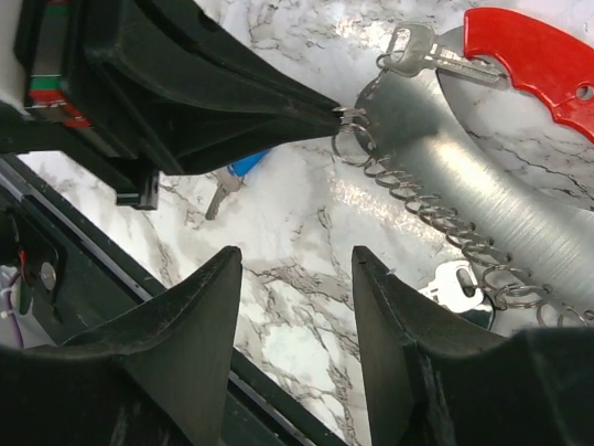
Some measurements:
Operator: What's the left-right separation from the fingertips to the silver key seen at (229, 183), in inches? Just the number. Use signs: + is right.
Robot: -2.0
Operator: If the end effector travels 10 inches straight along where it's pointed, does it stop short of the silver key seen at (229, 183)? Yes or no?
Robot: no
